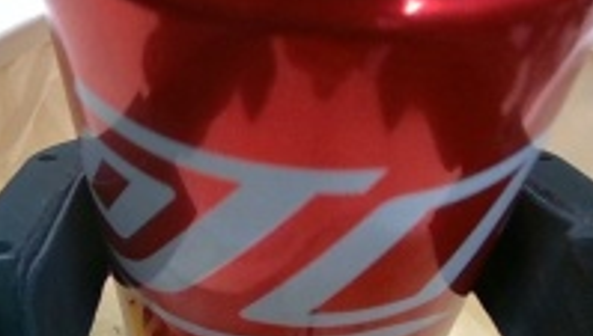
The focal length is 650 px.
Taking 0.2m as the threshold, is pixel <43, 283> beyond it from the camera?
1. Yes
2. No
2
Depth to pixel <508, 286>, please.
1. 0.093m
2. 0.204m
1
I need the depth offset of pixel <585, 159> relative to pixel <37, 108>, please.
1. 0.014m
2. 0.036m
3. 0.023m
4. 0.058m
2
what is distance between pixel <52, 236> and pixel <43, 19>
1. 0.009m
2. 0.018m
3. 0.039m
4. 0.082m
4
What is the depth value of pixel <43, 19>?
1. 0.138m
2. 0.252m
3. 0.462m
4. 0.075m
1
So how far is pixel <43, 283> from pixel <585, 159>?
1. 0.276m
2. 0.161m
3. 0.094m
4. 0.055m
2
How far apart, point to point, are pixel <37, 108> and pixel <585, 162>?
1. 0.291m
2. 0.568m
3. 0.149m
4. 1.109m
3
Tell me the distance from the viewpoint to pixel <52, 236>.
1. 0.072m
2. 0.132m
1
